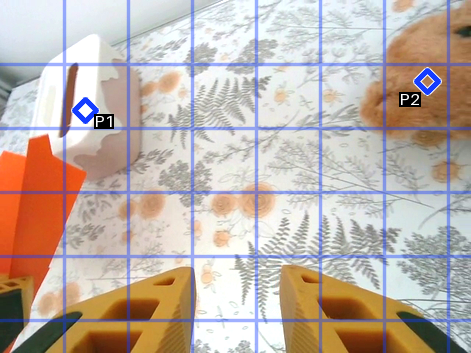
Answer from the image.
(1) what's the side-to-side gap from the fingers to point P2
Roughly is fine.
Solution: right 14 cm
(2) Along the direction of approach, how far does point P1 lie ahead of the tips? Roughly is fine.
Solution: 29 cm
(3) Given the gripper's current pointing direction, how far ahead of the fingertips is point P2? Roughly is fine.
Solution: 15 cm
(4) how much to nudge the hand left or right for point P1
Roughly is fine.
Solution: left 19 cm
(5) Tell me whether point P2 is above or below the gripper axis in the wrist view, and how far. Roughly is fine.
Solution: up 4 cm
